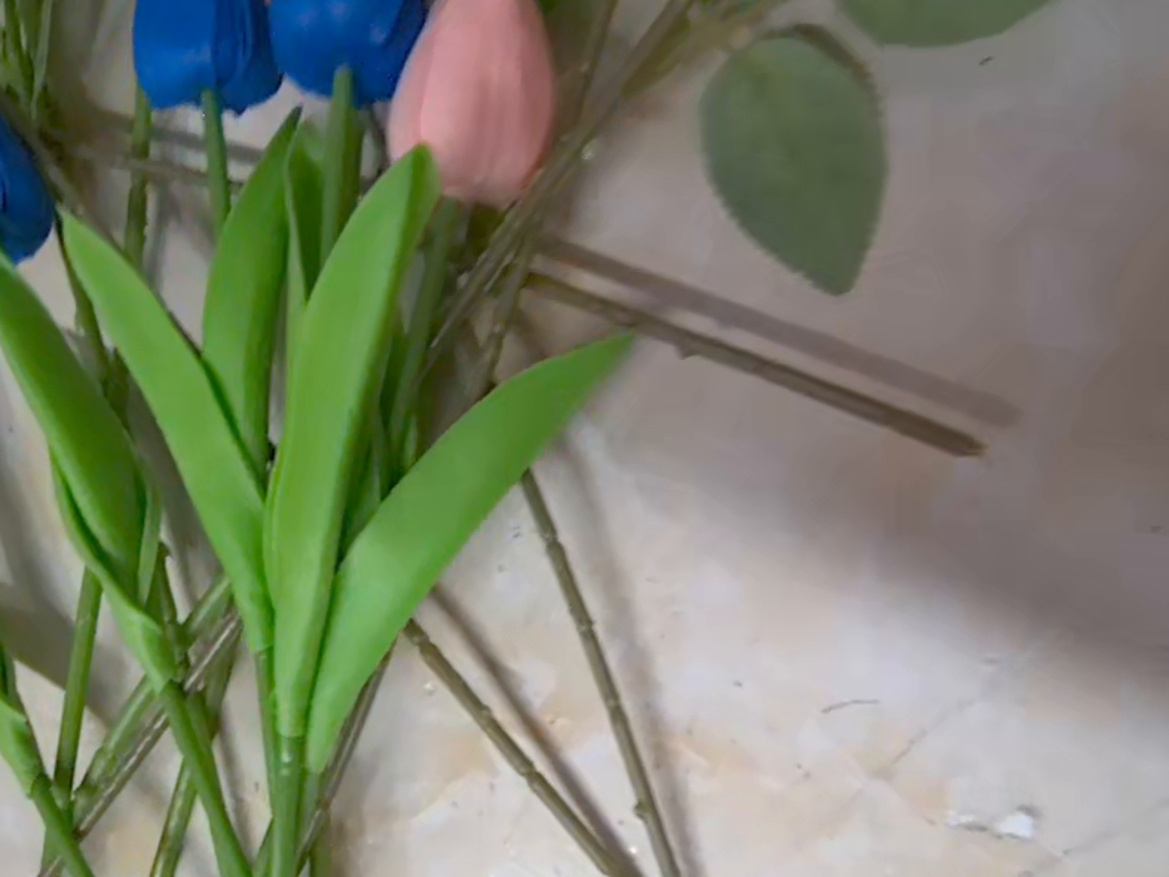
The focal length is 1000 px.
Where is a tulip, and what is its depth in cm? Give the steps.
Pixel: (471, 106)
Endpoints: (419, 43), (552, 112)
Size in the image = √((552 − 419)² + (112 − 43)²) = 150 px
Actual size ≈ 3.0 cm
Depth = focal length × actual size ÷ size in the image = 1000 × 3.0 ÷ 150 = 20.0 cm
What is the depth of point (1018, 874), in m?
0.188
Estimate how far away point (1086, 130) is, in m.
0.191
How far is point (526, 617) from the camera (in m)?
0.234
